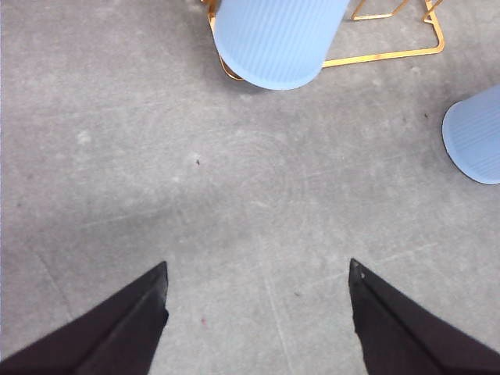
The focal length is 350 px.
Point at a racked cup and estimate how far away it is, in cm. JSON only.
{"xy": [273, 40], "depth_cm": 21.6}
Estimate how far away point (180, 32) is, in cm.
29.5
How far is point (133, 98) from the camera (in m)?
0.270
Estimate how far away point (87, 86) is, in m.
0.263
